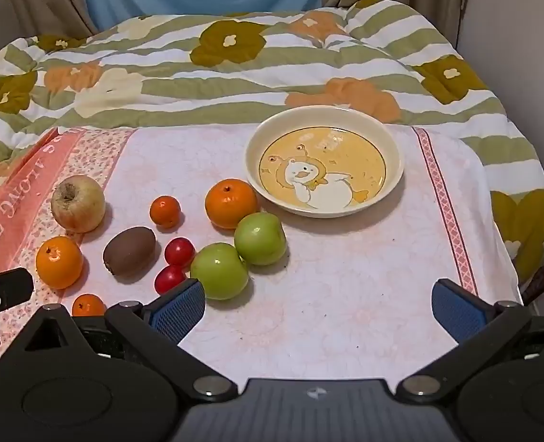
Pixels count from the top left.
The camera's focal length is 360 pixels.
By my estimate, the surface at (231, 156) is 19.2 in from the camera.
The direct distance between the surface at (319, 91) and the surface at (231, 156) works out to 19.6 in.
From the surface at (399, 353) to the surface at (44, 199) it is 20.5 in.
A straight line from the surface at (516, 208) to the surface at (270, 288) would be 22.4 in long.
